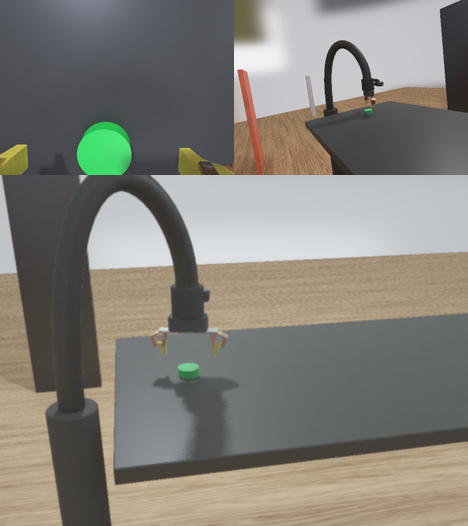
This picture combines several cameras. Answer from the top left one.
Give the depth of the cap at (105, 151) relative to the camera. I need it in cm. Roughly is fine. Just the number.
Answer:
13
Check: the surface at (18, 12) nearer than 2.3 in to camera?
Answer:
nope
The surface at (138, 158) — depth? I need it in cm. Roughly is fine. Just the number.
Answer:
15
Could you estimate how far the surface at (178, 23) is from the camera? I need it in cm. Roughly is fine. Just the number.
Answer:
13
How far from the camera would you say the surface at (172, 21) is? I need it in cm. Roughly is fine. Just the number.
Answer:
13
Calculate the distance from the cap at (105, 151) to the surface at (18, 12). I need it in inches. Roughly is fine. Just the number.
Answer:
5
